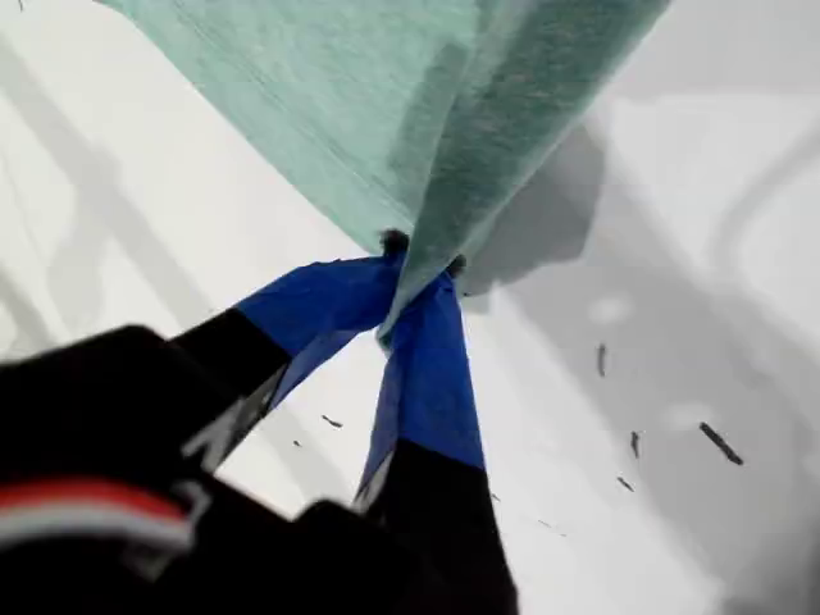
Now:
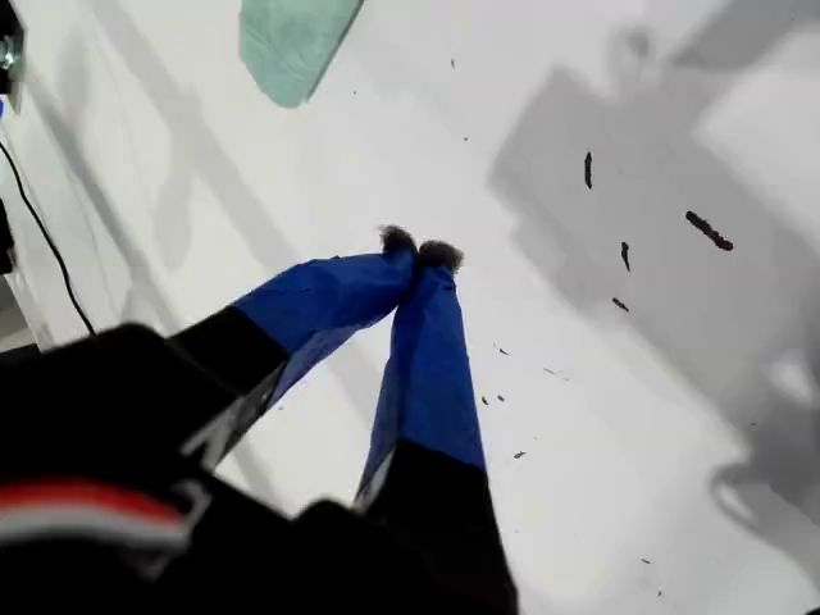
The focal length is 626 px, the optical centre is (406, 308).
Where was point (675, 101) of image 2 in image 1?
[700, 327]
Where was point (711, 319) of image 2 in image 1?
[713, 507]
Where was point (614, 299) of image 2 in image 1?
[619, 477]
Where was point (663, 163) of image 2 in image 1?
[681, 375]
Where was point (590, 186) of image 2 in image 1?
[602, 375]
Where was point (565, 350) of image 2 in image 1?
[564, 507]
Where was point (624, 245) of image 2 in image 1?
[634, 435]
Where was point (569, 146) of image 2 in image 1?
[584, 339]
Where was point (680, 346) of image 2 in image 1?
[681, 523]
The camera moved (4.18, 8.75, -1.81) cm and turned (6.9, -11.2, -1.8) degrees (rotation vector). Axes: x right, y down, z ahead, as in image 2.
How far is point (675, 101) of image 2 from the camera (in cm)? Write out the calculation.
Match in image 1: (700, 327)
Lens distortion: small
Without the rotation = (700, 327) rotated by (-6.9, 11.2, 1.8) degrees = (870, 423)
Disparity in y = 423 - 101 = 322 px
Pixels from centre = 423 - 308 = 115 px
Depth = (focal length × move down - pixels from centre × move ahead) / disparity = (626 × 8.75 - 115 × (-1.81)) / 322 = (5477.5 - (-208.15)) / 322 = 5685.65 / 322 = 17.7 cm
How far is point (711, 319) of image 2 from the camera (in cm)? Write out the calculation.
Match in image 1: (713, 507)
Lens distortion: small
Without the rotation = (713, 507) rotated by (-6.9, 11.2, 1.8) degrees = (897, 641)
Disparity in y = 641 - 319 = 322 px
Pixels from centre = 641 - 308 = 333 px
Depth = (focal length × move down - pixels from centre × move ahead) / disparity = (626 × 8.75 - 333 × (-1.81)) / 322 = (5477.5 - (-602.73)) / 322 = 6080.23 / 322 = 18.9 cm
